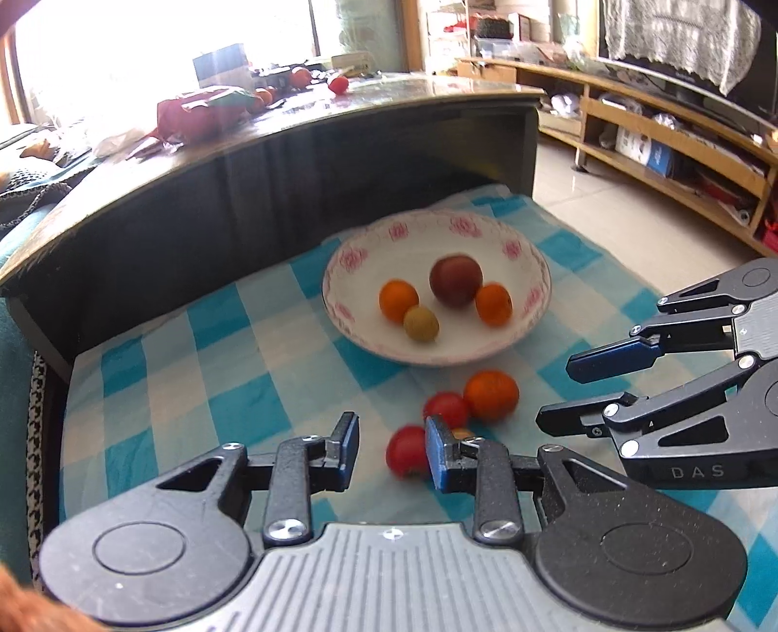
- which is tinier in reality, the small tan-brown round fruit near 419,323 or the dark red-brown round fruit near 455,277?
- the small tan-brown round fruit
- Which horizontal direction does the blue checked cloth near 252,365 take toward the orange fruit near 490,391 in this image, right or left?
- right
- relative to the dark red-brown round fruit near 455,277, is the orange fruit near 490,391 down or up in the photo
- down
